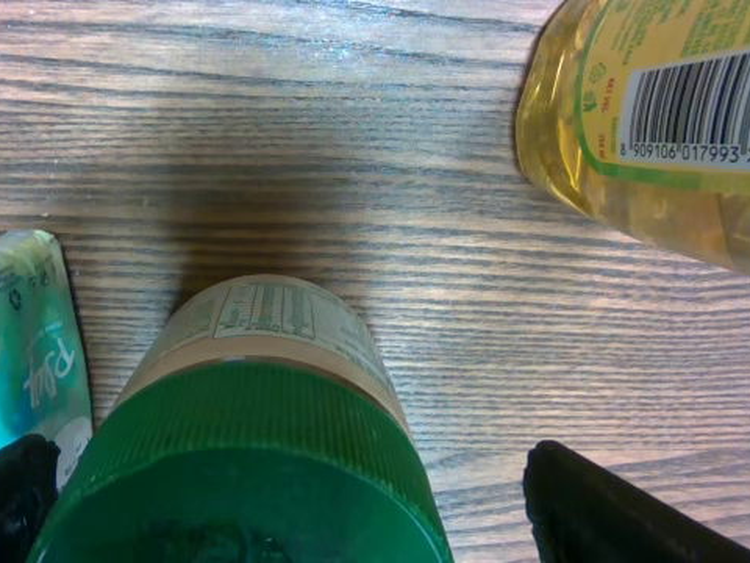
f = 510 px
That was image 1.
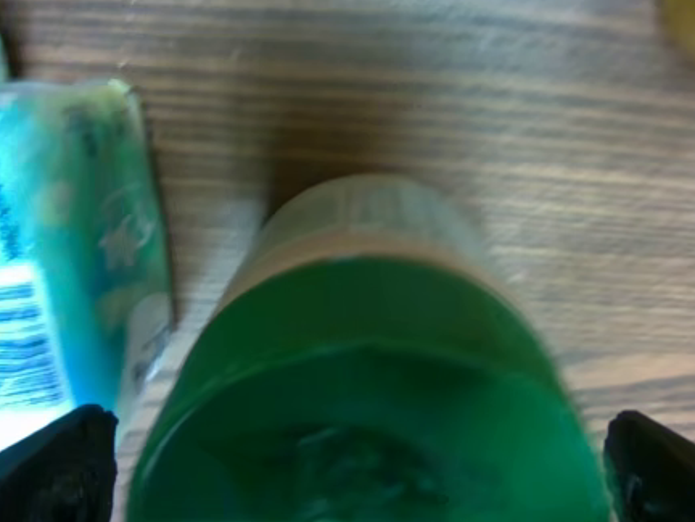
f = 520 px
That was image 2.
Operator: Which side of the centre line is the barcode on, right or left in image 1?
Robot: right
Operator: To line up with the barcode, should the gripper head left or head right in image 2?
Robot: left
